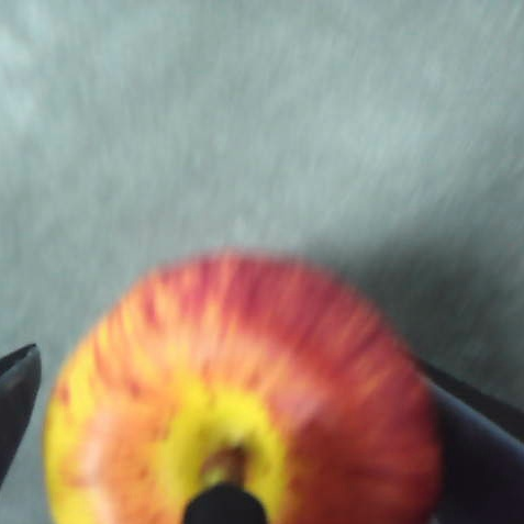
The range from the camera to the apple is 2.9 inches.
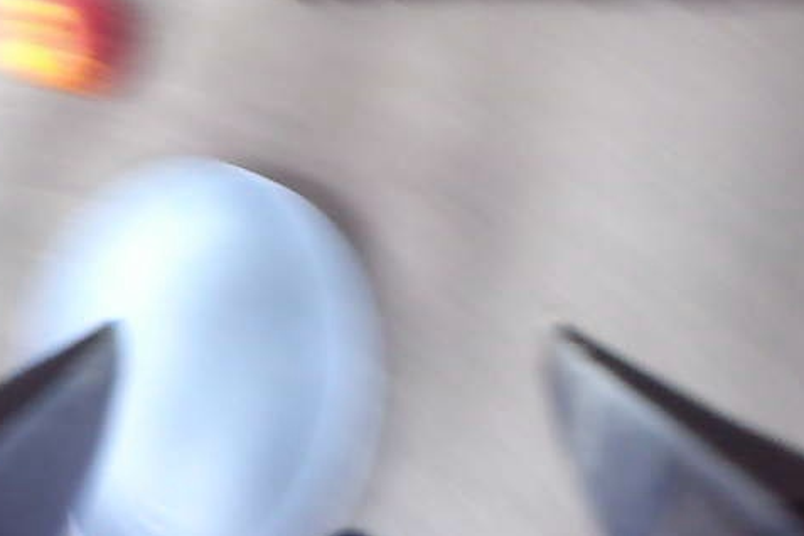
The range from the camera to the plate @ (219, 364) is 15.4 inches.
